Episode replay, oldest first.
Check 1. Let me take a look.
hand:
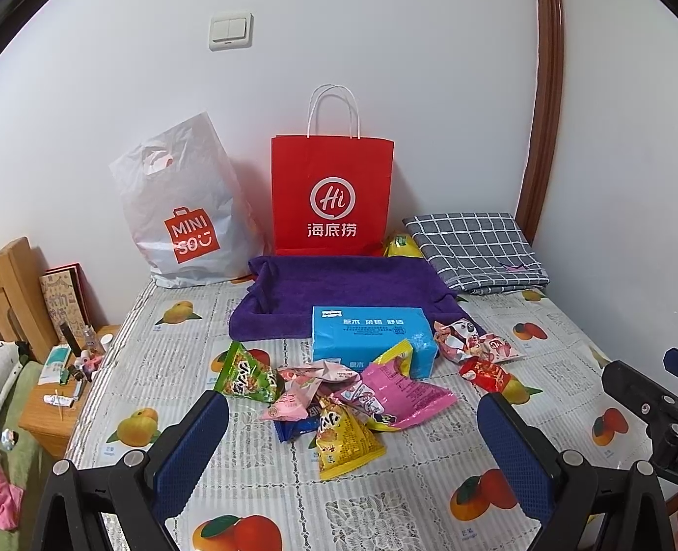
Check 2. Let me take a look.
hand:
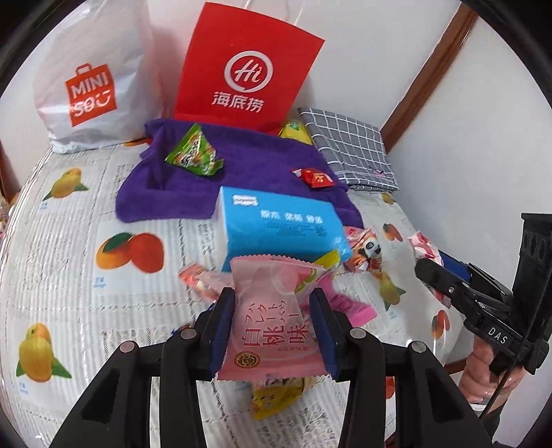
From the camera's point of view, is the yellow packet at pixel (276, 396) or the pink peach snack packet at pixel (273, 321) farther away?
yellow packet
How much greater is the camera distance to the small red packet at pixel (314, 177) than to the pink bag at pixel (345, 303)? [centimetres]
19
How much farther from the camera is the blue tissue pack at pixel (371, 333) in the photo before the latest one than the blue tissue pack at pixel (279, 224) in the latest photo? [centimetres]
14
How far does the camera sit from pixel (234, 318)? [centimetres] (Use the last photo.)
10
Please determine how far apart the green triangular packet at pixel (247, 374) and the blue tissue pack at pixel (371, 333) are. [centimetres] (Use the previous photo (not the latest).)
16
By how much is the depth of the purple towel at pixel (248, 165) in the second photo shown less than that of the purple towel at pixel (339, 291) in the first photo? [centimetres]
19
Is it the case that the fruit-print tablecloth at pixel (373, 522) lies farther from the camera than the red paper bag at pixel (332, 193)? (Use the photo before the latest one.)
no
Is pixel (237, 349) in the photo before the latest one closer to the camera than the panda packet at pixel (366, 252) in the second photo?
no
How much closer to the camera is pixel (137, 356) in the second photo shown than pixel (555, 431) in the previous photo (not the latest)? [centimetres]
22
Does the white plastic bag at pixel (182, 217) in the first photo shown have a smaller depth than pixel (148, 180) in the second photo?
no
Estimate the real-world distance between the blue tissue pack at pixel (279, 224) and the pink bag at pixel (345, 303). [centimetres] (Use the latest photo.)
10
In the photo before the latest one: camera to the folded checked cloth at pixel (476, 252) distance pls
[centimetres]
66
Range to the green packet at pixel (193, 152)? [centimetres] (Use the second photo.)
27
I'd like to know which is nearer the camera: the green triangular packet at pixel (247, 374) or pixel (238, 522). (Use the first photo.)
pixel (238, 522)
